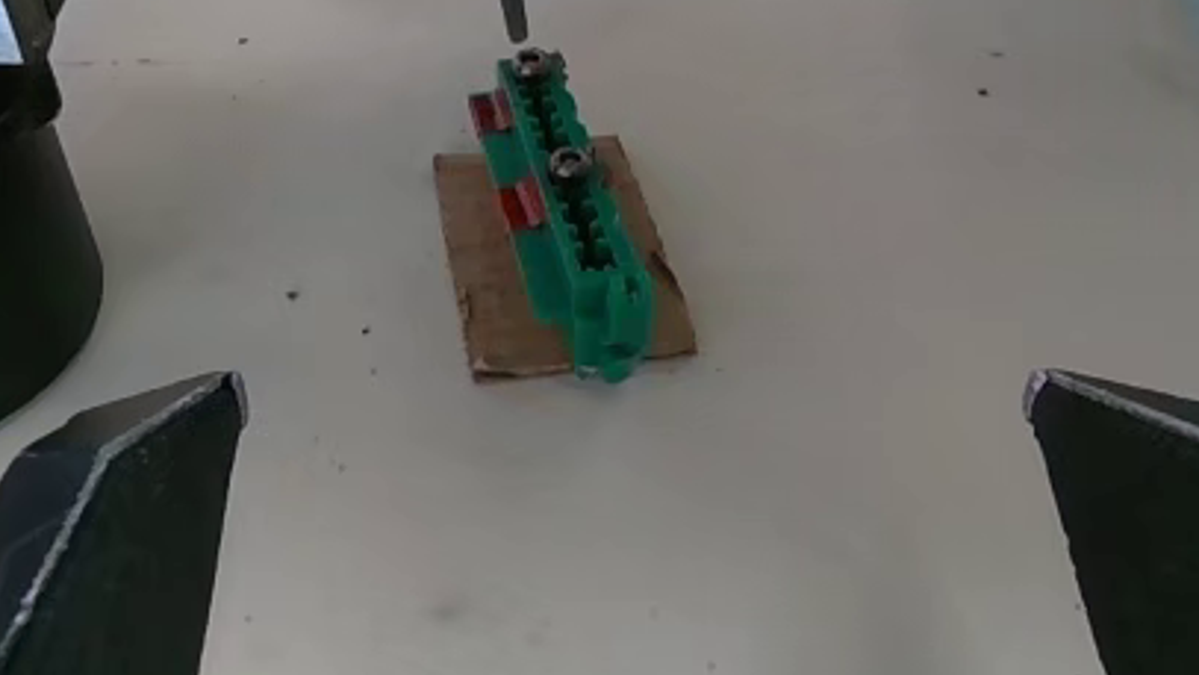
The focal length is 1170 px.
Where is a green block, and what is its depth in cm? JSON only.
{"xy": [587, 281], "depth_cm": 13.1}
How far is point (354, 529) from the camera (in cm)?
12.7
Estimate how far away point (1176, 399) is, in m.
0.086
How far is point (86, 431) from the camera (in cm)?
7.7
